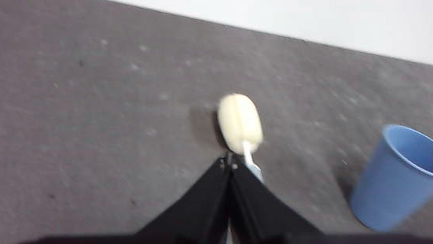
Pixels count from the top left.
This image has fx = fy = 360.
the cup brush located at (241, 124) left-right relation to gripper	right
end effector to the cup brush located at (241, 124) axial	283 mm
